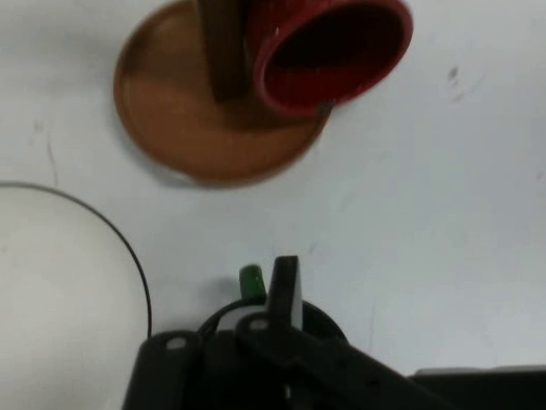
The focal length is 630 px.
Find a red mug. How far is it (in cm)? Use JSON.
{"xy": [327, 33], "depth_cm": 42.1}
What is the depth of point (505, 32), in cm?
48.0
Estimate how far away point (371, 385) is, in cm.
10.8
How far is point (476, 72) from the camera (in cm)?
46.8
